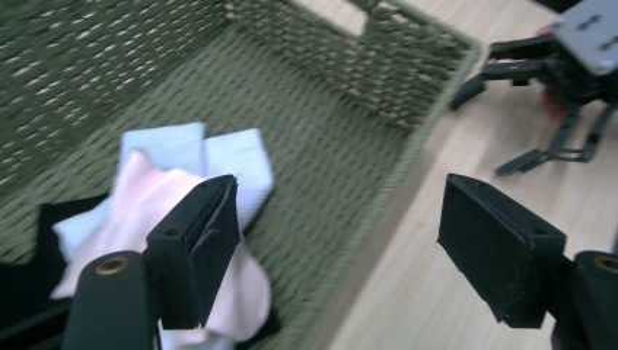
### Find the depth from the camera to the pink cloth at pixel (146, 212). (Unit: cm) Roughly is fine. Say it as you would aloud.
twenty centimetres

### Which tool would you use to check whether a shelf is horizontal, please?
A spirit level

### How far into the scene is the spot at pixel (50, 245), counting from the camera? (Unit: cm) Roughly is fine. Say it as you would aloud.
twenty-three centimetres

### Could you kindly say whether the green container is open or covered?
It is open at the top.

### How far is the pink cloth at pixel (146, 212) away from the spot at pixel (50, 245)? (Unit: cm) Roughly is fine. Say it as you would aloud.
nine centimetres

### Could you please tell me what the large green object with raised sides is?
A woven basket

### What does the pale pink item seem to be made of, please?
It seems to be made of soft fabric.

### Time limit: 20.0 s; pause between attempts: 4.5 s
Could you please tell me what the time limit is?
The time limit is 20.0 s.

